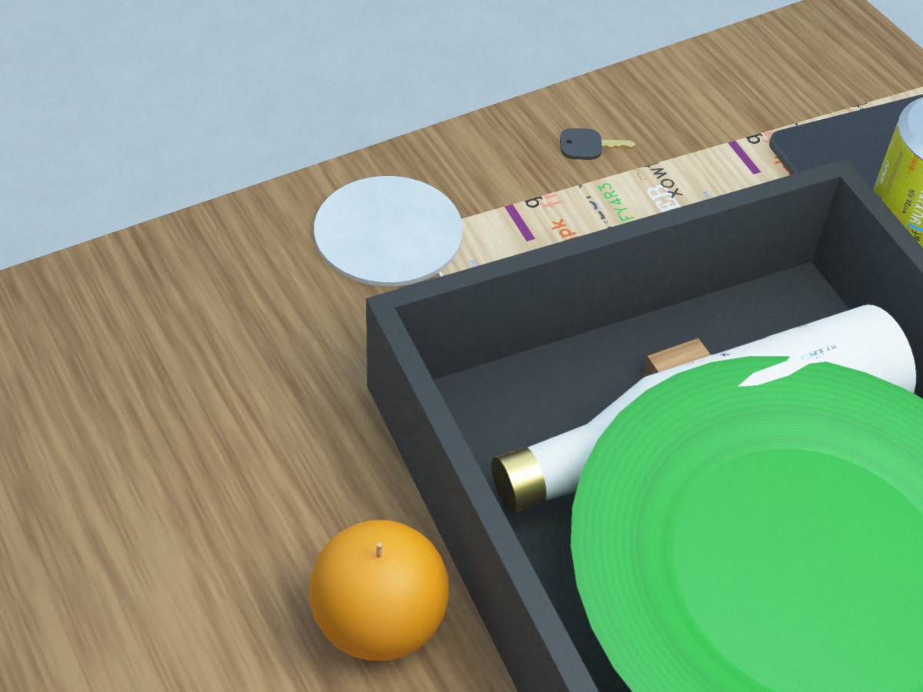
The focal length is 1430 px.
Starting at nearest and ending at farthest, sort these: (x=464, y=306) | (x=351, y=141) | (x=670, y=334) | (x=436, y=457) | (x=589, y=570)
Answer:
(x=589, y=570) < (x=436, y=457) < (x=464, y=306) < (x=670, y=334) < (x=351, y=141)

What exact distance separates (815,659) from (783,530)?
0.07 meters

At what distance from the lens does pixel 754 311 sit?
0.85 m

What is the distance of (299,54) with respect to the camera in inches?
86.40

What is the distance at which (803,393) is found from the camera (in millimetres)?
741

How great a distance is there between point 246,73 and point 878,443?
159.7 cm

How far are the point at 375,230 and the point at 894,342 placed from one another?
0.32 metres

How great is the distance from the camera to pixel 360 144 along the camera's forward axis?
207.1cm

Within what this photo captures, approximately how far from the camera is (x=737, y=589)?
0.68 meters

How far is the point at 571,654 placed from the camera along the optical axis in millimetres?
622

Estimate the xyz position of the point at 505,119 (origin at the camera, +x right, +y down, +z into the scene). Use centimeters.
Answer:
(3.0, -15.2, 95.9)

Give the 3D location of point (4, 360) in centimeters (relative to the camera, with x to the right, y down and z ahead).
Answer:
(-25.8, 0.8, 80.9)

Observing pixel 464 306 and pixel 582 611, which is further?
pixel 464 306

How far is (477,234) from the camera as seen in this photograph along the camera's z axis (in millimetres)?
888

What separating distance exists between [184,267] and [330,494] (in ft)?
0.62

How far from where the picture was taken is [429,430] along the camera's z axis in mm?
705
